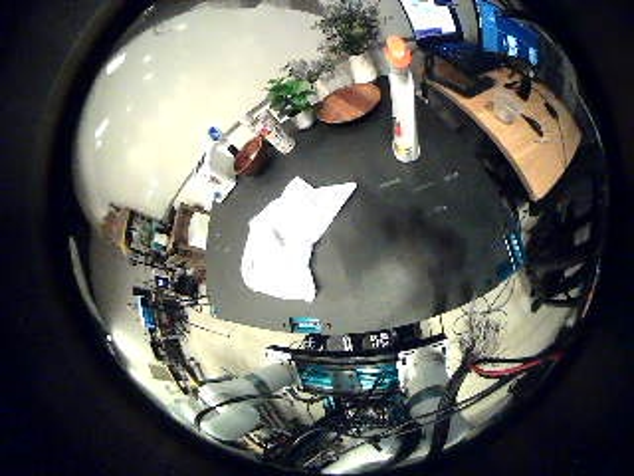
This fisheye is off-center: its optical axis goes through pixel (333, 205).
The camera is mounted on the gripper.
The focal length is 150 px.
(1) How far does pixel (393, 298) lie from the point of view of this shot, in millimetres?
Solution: Approximately 262 mm.
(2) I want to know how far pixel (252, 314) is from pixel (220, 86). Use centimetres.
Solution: Close to 98.7 cm.
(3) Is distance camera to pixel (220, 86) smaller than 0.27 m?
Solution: Nope.
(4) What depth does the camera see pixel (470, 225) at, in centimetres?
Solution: Looks like 24.9 cm.
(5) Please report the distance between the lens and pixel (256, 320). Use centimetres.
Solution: The camera is 35.5 cm from pixel (256, 320).
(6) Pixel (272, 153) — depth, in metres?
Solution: Depth: 0.629 m.
